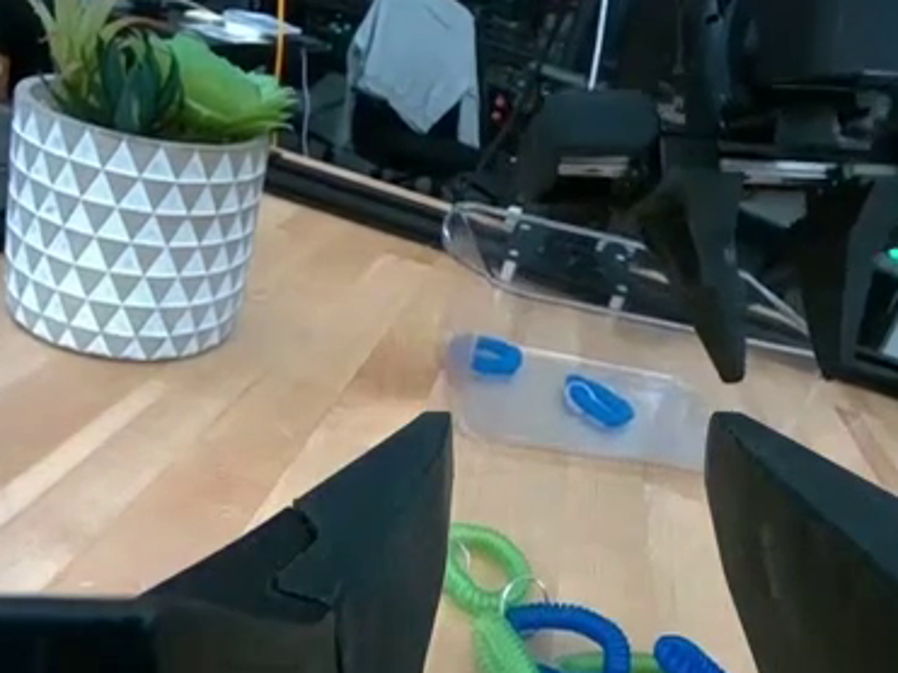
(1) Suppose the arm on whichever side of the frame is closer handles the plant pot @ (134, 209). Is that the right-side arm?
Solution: no
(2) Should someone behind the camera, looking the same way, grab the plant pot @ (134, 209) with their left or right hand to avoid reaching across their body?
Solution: left
